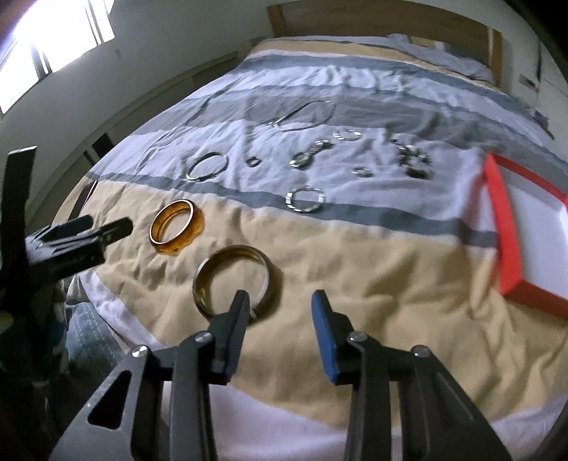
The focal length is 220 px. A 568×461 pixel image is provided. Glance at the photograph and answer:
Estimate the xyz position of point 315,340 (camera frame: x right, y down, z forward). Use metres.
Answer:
(0.023, 0.069, 0.134)

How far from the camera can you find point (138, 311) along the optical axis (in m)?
0.185

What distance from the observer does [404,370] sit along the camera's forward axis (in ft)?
0.194

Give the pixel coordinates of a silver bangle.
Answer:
(191, 170)

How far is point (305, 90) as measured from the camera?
459mm

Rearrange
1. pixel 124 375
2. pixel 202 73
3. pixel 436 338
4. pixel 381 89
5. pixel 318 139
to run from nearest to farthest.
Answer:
pixel 124 375 < pixel 436 338 < pixel 318 139 < pixel 381 89 < pixel 202 73

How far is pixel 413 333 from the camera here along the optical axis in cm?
12.4

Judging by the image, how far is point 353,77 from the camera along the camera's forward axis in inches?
19.93

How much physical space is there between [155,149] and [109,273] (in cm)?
30.8

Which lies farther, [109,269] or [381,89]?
[381,89]

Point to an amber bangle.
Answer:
(197, 227)

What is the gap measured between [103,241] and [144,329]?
0.100 meters

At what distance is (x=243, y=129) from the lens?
361 mm

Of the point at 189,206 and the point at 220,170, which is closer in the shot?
the point at 189,206

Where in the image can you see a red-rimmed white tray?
[497,219]

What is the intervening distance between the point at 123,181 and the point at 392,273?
49.3cm

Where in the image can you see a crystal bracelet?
(289, 198)

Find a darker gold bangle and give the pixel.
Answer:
(245, 250)

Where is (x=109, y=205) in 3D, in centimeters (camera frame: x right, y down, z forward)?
(-33.2, -6.4, 32.4)

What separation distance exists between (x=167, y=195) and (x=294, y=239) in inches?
8.38

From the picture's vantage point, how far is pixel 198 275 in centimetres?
18.5

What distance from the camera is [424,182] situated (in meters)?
0.210
